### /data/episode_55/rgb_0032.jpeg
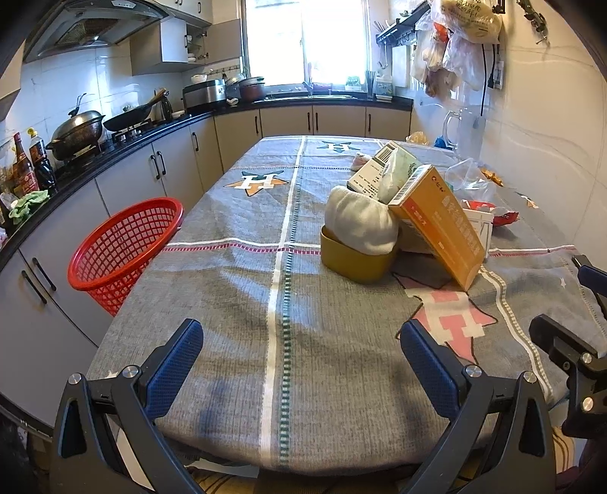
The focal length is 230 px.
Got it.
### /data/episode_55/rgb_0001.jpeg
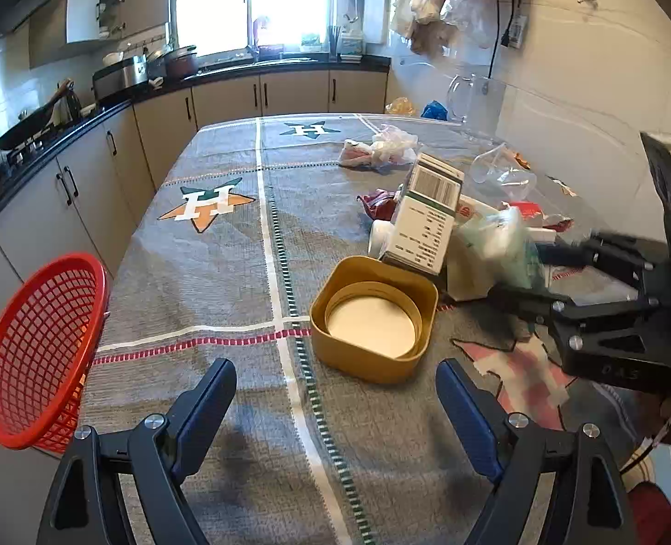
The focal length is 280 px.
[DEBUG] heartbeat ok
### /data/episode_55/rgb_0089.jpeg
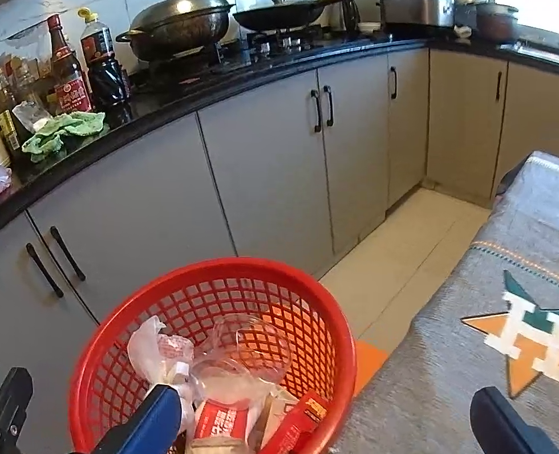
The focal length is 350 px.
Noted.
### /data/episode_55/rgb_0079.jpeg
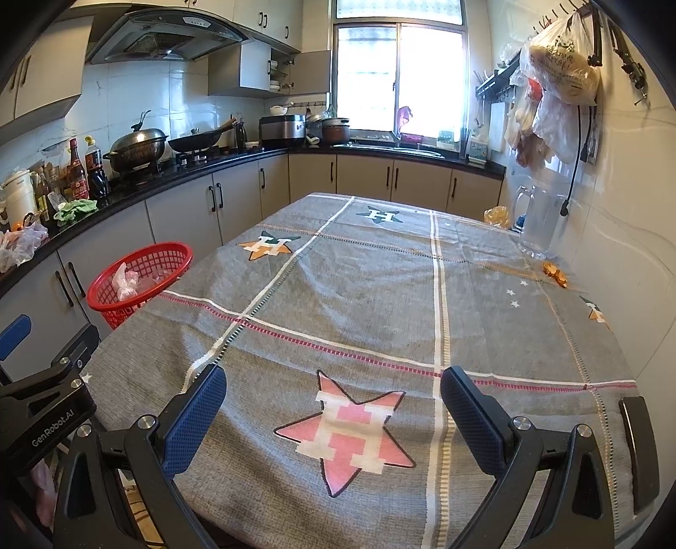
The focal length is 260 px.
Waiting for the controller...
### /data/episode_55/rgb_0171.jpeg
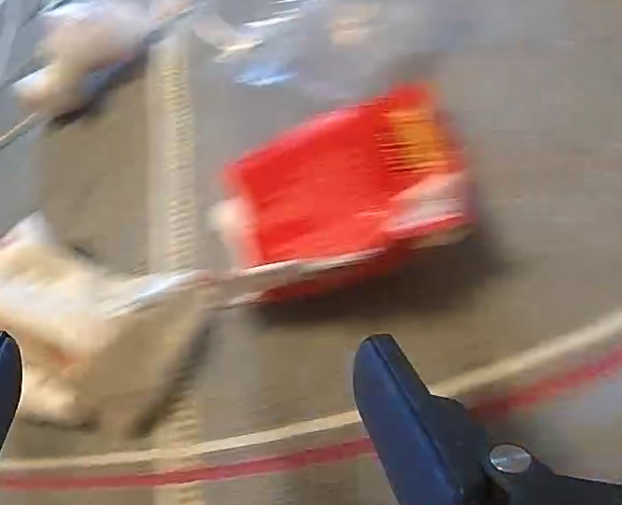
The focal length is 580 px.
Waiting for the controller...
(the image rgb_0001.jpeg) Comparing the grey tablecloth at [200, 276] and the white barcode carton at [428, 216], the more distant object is the grey tablecloth.
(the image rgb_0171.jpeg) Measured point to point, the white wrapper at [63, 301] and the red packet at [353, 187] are 11.6 centimetres apart.
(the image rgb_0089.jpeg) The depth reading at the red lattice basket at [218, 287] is 30.9 centimetres.
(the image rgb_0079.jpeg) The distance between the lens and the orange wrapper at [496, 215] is 89.5 centimetres.
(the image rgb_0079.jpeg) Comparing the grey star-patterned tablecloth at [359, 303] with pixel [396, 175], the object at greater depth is pixel [396, 175].
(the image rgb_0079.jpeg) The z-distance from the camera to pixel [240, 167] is 120.1 centimetres.
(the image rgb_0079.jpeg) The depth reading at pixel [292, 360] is 22.7 centimetres.
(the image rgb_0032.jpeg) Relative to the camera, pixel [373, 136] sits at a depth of 145.7 centimetres.
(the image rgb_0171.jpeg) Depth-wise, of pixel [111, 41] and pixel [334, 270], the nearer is pixel [334, 270].
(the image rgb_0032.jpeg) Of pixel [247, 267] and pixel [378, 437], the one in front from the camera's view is pixel [378, 437].
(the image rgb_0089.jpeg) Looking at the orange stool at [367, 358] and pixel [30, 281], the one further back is pixel [30, 281].
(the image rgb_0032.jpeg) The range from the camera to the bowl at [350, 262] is 18.6 centimetres.
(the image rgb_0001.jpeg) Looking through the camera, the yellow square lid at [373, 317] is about 17.4 centimetres away.
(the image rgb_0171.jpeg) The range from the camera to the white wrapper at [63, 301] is 20.3 centimetres.
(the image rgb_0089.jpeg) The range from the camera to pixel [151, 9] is 77.4 centimetres.
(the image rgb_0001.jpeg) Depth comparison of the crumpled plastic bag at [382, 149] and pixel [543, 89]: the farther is pixel [543, 89].
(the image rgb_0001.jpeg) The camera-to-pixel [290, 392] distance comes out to 13.8 centimetres.
